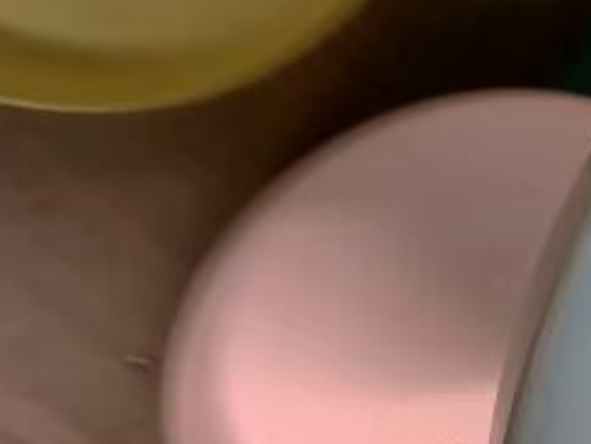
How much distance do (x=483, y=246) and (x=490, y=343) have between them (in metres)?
0.036

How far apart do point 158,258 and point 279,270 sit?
1.46 inches

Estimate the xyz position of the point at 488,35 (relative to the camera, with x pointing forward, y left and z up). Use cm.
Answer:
(23.4, -5.8, 5.7)

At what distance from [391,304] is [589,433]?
0.154m

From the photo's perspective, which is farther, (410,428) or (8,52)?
(410,428)

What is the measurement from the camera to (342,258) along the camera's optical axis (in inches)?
9.76

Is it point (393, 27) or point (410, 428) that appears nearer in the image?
point (393, 27)

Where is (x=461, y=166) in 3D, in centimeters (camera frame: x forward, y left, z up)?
(23.6, -5.0, 1.7)

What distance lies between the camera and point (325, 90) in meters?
0.240

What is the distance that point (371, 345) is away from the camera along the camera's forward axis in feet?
0.845

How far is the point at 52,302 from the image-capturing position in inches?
10.33

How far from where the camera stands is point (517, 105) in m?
0.225

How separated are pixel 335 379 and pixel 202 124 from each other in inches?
3.56

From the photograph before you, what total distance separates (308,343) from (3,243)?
9.3 centimetres

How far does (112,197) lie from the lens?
0.825 feet

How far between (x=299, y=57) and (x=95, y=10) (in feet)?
0.180

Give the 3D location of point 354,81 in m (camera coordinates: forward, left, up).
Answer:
(0.239, -0.018, 0.042)

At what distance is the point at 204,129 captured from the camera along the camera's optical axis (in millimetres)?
245

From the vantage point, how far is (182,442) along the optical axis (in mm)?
261

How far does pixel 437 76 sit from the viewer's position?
0.239m
